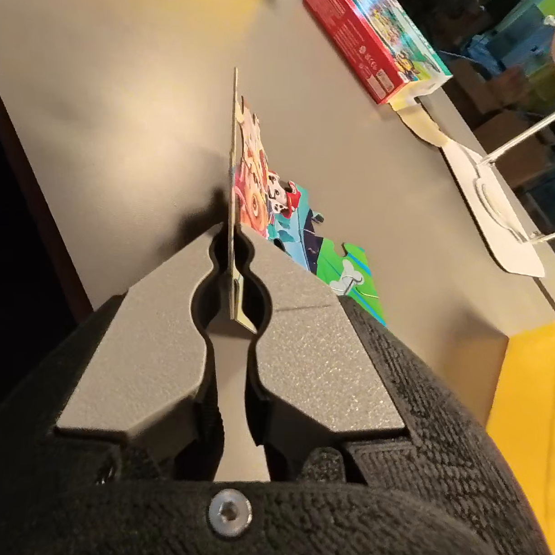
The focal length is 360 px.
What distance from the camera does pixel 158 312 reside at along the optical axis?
88mm

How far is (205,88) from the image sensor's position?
27.9cm

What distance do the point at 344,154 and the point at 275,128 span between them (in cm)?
9.1

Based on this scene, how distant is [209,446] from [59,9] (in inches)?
11.19

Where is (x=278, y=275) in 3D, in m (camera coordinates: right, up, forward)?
(-0.001, 0.001, 0.105)

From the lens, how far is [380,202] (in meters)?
0.38

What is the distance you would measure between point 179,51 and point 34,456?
309 millimetres

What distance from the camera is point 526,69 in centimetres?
388.3

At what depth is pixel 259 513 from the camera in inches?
2.05

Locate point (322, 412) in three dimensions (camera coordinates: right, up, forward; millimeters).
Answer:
(7, -24, 70)

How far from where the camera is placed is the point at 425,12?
370.8cm

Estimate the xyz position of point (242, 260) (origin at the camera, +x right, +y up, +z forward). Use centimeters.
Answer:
(-1.3, 0.7, 12.3)

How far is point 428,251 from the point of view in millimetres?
402

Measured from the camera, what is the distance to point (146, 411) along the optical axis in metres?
0.07

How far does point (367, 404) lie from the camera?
7.3 centimetres

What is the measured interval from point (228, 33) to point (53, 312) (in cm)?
29.6
